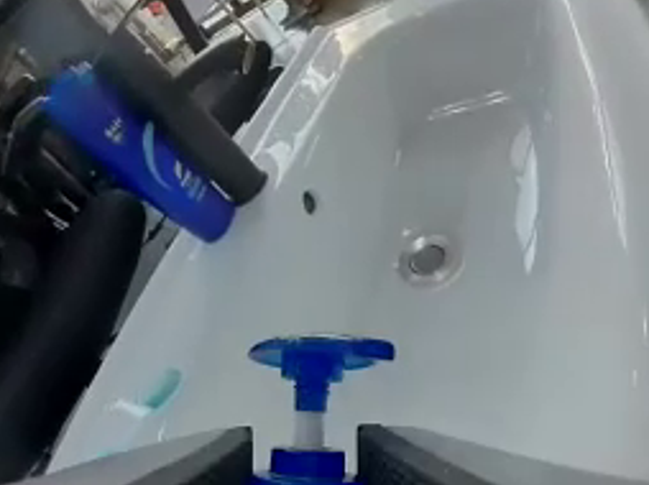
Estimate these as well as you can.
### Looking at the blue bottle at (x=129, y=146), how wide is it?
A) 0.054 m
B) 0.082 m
A

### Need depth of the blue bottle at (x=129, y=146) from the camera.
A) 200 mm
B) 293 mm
B

